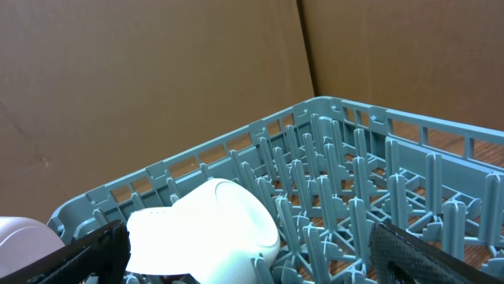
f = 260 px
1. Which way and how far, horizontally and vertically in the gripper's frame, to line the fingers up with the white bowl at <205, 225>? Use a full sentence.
The alignment correction needed for the white bowl at <205, 225> in the tool frame is 3.9cm to the left and 8.8cm down.
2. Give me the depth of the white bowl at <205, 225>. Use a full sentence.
The photo places the white bowl at <205, 225> at a depth of 22.2cm.
